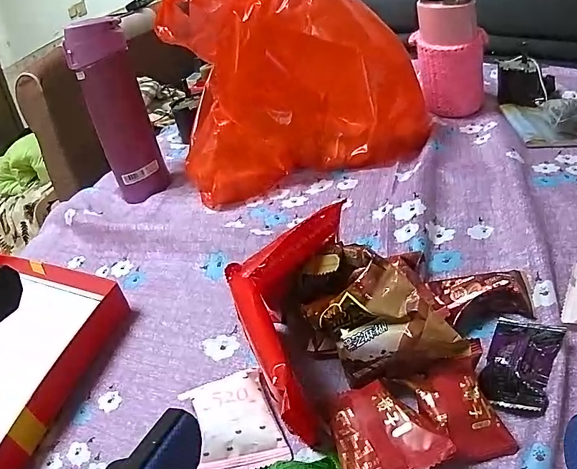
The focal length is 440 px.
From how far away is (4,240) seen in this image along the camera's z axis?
1.876 m

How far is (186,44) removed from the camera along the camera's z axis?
16.80 inches

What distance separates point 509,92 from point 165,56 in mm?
1487

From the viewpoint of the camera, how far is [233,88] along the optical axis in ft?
1.307

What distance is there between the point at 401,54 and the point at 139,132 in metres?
0.292

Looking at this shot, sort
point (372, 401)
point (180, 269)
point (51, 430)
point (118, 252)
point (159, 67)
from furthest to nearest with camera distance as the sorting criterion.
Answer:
point (159, 67), point (118, 252), point (180, 269), point (51, 430), point (372, 401)

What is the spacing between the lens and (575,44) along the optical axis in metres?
1.129

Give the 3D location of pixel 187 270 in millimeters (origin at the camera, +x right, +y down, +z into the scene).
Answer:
(-88, 29, 373)

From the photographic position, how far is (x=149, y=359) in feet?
0.988

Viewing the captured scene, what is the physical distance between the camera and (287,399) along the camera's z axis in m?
0.184

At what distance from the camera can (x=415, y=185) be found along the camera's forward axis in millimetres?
366

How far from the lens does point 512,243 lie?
0.967 feet

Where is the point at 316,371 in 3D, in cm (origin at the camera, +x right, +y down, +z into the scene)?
(1.5, 8.3, 25.9)

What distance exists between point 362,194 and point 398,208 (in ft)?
0.163

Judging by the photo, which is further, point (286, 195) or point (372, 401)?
point (286, 195)

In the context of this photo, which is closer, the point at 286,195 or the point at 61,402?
the point at 61,402

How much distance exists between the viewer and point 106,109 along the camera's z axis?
0.442 m

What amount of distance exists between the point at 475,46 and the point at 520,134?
11.7cm

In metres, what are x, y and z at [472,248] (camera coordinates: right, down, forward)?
(0.137, 0.009, 0.310)

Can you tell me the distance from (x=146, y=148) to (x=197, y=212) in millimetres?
109

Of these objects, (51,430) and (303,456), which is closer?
(303,456)

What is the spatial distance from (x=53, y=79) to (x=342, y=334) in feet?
4.593

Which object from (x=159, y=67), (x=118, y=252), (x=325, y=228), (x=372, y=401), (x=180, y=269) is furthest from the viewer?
(x=159, y=67)
